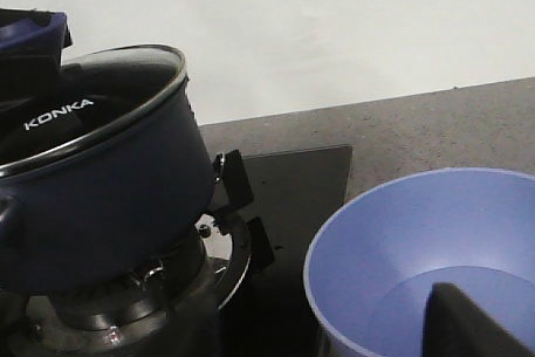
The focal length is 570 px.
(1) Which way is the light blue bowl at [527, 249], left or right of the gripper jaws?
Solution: right
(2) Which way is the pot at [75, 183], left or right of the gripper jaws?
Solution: left
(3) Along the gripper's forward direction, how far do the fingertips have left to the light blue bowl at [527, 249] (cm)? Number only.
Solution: 20.1
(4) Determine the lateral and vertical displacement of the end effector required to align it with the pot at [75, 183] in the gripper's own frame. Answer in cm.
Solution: 12.8 left, 4.0 down
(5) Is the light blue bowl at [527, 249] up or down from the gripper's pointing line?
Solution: down
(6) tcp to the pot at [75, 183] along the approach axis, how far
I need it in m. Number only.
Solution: 0.184
